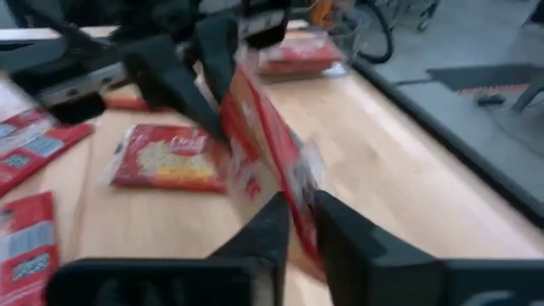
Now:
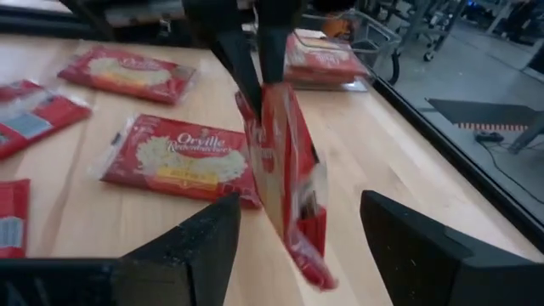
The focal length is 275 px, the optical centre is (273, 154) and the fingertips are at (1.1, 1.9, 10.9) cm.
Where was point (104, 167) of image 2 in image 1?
[112, 173]
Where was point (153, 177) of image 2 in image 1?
[154, 176]
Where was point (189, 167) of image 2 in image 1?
[183, 164]
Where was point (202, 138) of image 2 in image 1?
[193, 138]
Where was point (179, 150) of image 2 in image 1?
[174, 151]
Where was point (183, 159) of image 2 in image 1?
[178, 158]
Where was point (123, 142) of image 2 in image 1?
[125, 150]
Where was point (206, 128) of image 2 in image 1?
[196, 129]
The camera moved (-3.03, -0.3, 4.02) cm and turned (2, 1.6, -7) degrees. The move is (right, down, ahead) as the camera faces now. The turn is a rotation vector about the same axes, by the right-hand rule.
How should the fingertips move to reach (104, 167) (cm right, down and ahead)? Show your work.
In image 1: (112, 173)
Lens distortion: small
Corrected for the turn = (112, 173) rotated by (-2, -1.6, 7) degrees = (99, 162)
Parallax in x = 99 - 104 = -5 px, too small to triangulate
Depth by eye ~ 27.7 cm
Right of the camera = (x - centre x) * depth / focal length = (104 - 273) * 27.7 / 275 = -17.0 cm
Down from the camera = (y - centre y) * depth / focal length = (167 - 154) * 27.7 / 275 = 1.3 cm
From the fingertips = (right, down, depth) - fingertips = (-17.0, 1.3, 27.7) - (1.1, 1.9, 10.9) = (-18.1, -0.6, 16.8) cm
Is that point where the fingertips would close? no
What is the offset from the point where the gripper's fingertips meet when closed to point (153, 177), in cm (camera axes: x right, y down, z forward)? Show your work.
In image 1: (154, 176)
Lens distortion: small
Corrected for the turn = (154, 176) rotated by (-2, -1.6, 7) degrees = (142, 171)
Parallax in x = 142 - 153 = -11 px
Pixels from centre = 142 - 273 = -131 px
Depth = (focal length * move right - pixels from centre * move ahead) / parallax = (275 * (-3.03) - (-131) * 4.02) / (-11) = (-833.25 - (-526.62)) / (-11) = -306.63 / (-11) = 27.9 cm
Right of the camera = (x - centre x) * depth / focal length = (153 - 273) * 27.9 / 275 = -12.2 cm
Down from the camera = (y - centre y) * depth / focal length = (177 - 154) * 27.9 / 275 = 2.3 cm
From the fingertips = (right, down, depth) - fingertips = (-12.2, 2.3, 27.9) - (1.1, 1.9, 10.9) = (-13.3, 0.4, 17.0) cm
Is that point where the fingertips would close? no
